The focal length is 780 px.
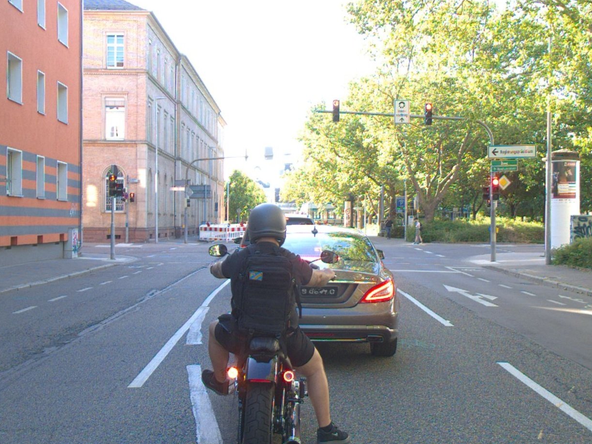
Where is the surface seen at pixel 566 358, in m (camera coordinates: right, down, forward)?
(3.07, 1.48, 8.81)

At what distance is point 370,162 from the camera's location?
70.0 meters

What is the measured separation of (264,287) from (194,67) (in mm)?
61401

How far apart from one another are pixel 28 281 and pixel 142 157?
2962 centimetres

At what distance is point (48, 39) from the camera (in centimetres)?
2702

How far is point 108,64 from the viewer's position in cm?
4848

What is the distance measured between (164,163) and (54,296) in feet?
131

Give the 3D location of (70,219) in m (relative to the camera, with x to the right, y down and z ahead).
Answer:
(-8.62, -0.11, 29.92)

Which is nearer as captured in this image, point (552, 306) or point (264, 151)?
point (552, 306)

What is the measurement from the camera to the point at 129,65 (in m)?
48.2

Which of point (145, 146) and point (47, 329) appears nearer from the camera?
point (47, 329)

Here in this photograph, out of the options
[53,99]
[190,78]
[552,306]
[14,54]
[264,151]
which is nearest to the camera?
[552,306]

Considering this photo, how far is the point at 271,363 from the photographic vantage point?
4750 millimetres

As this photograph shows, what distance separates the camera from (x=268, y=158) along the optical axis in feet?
170

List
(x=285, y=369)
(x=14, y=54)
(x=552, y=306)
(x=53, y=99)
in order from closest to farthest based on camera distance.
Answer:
(x=285, y=369) → (x=552, y=306) → (x=14, y=54) → (x=53, y=99)

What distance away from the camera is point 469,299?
15621 millimetres

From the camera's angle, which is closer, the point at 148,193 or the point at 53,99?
the point at 53,99

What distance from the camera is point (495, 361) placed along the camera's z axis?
862 cm

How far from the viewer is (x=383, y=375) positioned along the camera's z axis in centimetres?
773

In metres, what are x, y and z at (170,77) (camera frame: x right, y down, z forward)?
(-9.33, -10.25, 57.90)

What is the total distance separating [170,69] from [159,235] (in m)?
12.6

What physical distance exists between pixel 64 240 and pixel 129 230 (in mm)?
18900

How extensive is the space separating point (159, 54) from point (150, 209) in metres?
10.6
